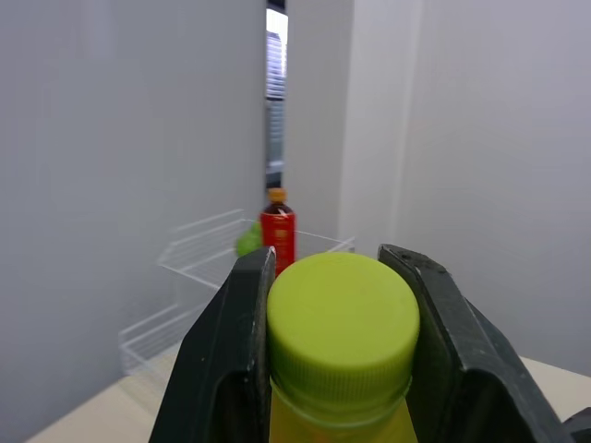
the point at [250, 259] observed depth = 3.3 in
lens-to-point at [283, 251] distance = 23.5 in
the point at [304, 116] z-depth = 38.4 in
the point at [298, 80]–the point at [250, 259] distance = 37.5 in
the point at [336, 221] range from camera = 39.3 in
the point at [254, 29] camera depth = 35.6 in
